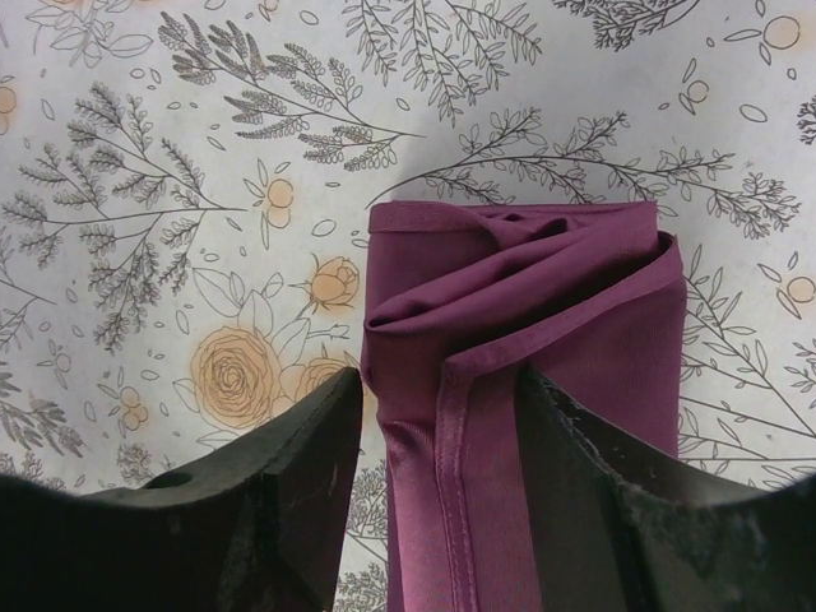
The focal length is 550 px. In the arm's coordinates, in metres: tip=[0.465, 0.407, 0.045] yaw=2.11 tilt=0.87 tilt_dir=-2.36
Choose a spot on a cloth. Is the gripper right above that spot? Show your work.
Cloth: pixel (545, 286)
Where the gripper would land: (437, 380)
Gap right in the image ≈ 0.029 m
Gap up in the image ≈ 0.025 m
Image right, in the arm's axes = (cos(yaw), sin(yaw)) = (cos(2.11), sin(2.11)) = (-0.513, 0.858)
Image up, in the arm's axes = (-sin(yaw), cos(yaw)) = (-0.858, -0.513)
Move = gap right × image right + gap up × image up = 0.029 × (-0.513, 0.858) + 0.025 × (-0.858, -0.513) = (-0.036, 0.012) m
Target = tip + move = (0.465, 0.407) + (-0.036, 0.012) = (0.429, 0.419) m
Distance to move = √((-0.036)² + 0.012²) = 0.038 m
Lined up (within 0.02 m)? 0.038 ≥ 0.02, so no
